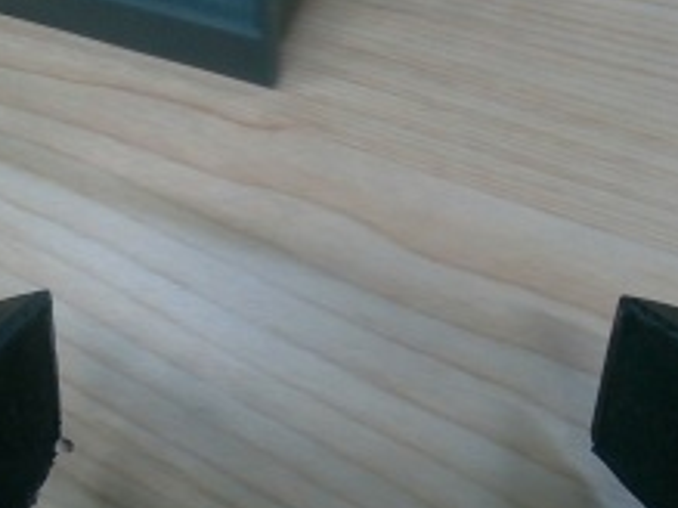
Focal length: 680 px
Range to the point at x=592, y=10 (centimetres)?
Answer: 17.3 centimetres
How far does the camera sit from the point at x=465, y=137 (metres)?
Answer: 0.149 metres
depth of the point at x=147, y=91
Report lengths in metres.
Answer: 0.154 metres
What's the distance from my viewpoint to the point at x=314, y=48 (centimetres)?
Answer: 16.3 centimetres
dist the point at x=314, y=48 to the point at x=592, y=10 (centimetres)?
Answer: 6.8 centimetres
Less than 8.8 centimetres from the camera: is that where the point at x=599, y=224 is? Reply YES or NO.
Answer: NO
